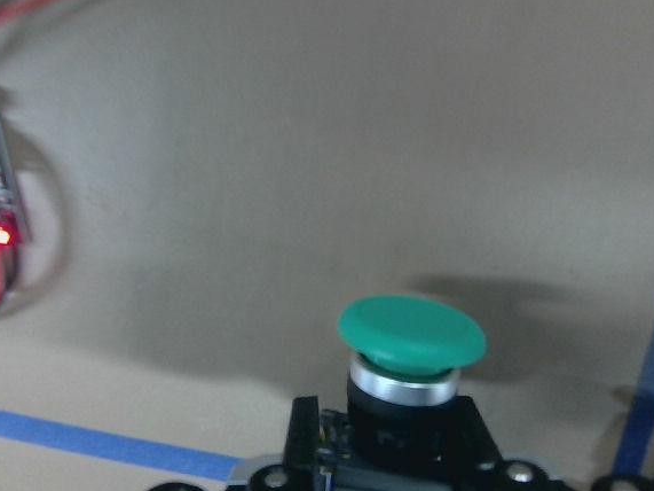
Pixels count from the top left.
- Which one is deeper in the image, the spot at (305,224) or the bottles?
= not in this picture
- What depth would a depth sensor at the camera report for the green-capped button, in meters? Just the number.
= 0.145
